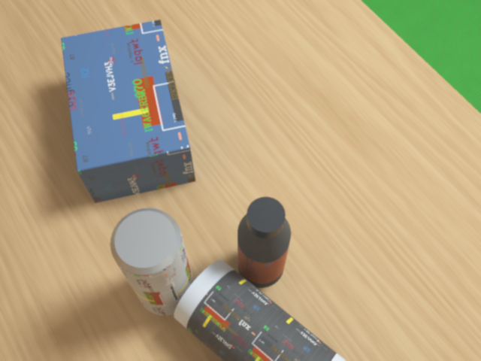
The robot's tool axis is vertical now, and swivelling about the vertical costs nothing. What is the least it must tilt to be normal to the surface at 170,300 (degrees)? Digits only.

90

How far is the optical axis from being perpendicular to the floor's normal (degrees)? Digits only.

63

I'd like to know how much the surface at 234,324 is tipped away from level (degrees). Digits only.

16

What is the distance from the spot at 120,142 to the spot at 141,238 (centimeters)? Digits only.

14

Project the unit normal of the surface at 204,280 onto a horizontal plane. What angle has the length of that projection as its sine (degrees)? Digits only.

6

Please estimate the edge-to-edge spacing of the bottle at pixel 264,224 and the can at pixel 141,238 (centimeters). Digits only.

4

